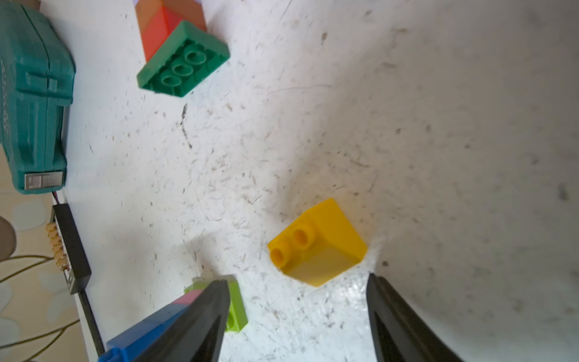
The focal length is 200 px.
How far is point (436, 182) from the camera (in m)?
0.090
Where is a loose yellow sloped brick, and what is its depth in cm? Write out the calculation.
Position in the image: (318, 243)
Edges: (282, 272), (350, 224)
Size in pixels = √((350 − 282)² + (272 − 224)²) = 83 px
True size ≈ 4.1 cm
Distance = focal length × true size / size in pixels = 200 × 4.1 / 83 = 9.9 cm
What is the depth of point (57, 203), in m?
0.379
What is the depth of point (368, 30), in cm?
9.8
